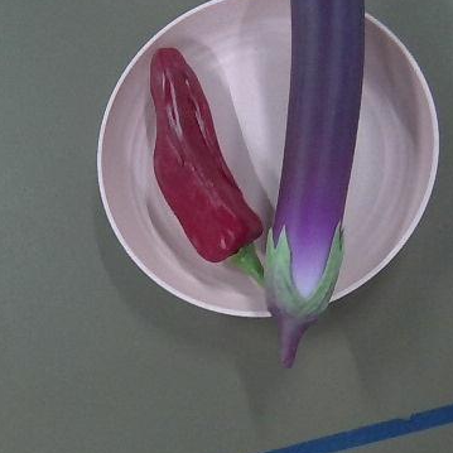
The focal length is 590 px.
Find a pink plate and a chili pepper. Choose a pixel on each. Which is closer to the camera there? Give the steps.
Pink plate: at (232, 38), depth: about 37.0 cm
Chili pepper: at (200, 187), depth: about 32.9 cm
Comparison: 32.9 < 37.0
Closer: chili pepper
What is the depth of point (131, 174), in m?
0.37
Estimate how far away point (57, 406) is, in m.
0.38
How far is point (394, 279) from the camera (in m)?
0.34
